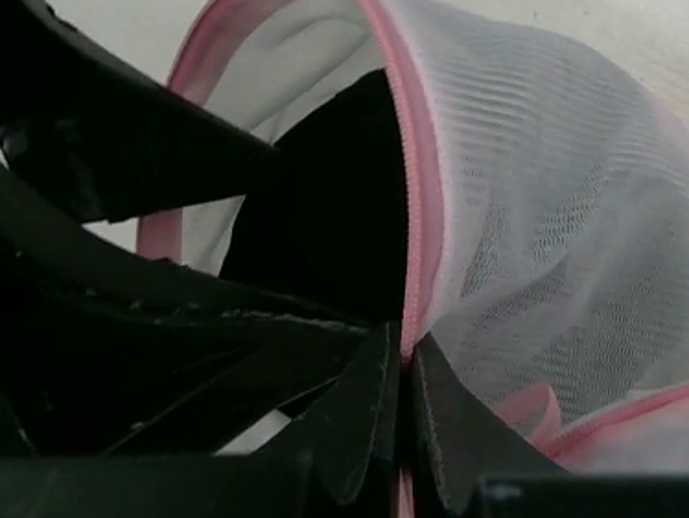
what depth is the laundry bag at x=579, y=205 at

16.8 centimeters.

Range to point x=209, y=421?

17.2 centimeters.

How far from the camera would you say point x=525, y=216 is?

15.5 centimeters.

